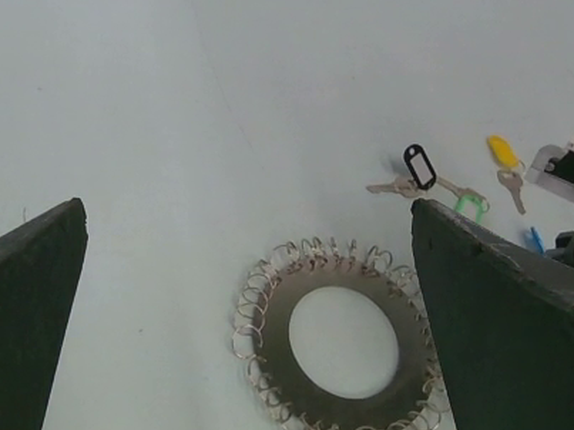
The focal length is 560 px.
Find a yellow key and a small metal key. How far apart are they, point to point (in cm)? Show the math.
Yellow key: at (502, 151), depth ~ 57.8 cm
Small metal key: at (509, 178), depth ~ 56.2 cm
Gap across the image ~ 2.7 cm
Depth gap = 57.8 - 56.2 = 1.6 cm
Total distance = sqrt(gap across the image**2 + depth gap**2) = sqrt(2.7**2 + 1.6**2) = 3.1 cm
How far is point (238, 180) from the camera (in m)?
0.490
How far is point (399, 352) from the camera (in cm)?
41.6
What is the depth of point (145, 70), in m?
0.553
